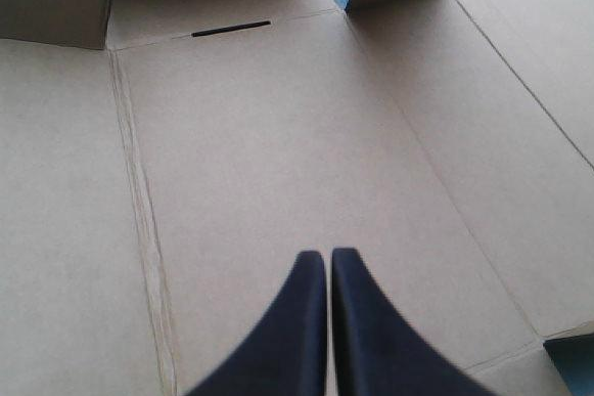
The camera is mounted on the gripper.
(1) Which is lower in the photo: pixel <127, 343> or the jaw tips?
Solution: In the photo, pixel <127, 343> appears lower than the jaw tips.
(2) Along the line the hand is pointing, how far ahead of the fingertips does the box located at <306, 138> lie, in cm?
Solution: Close to 21.1 centimeters.
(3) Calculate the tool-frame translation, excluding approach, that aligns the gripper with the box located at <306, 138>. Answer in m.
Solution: Shift 0.011 meters to the left and 0.036 meters down.
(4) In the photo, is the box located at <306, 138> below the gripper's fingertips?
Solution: No.
